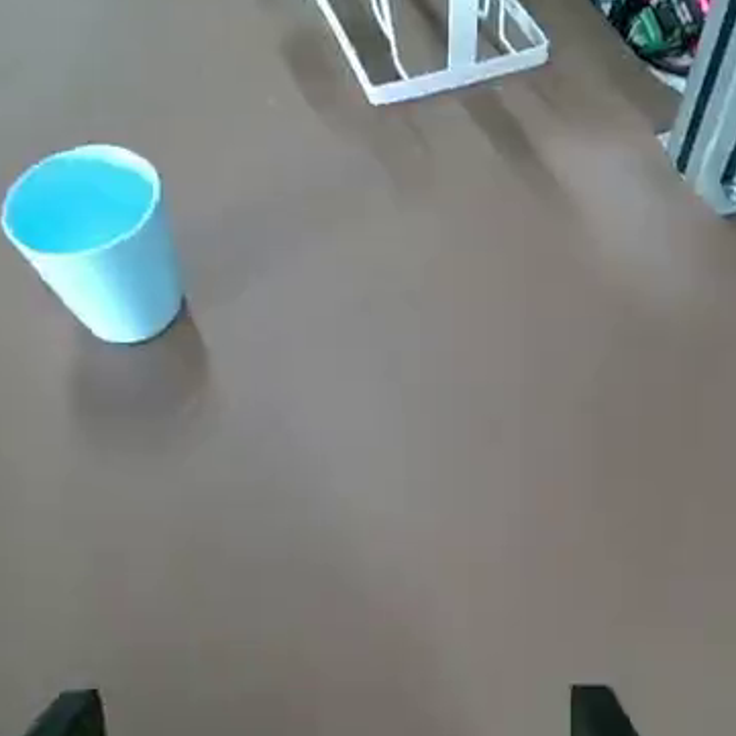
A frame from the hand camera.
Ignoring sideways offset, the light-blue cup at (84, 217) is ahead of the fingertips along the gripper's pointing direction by 29.1 cm.
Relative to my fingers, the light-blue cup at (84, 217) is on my left.
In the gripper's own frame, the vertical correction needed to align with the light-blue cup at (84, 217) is 13.0 cm up.
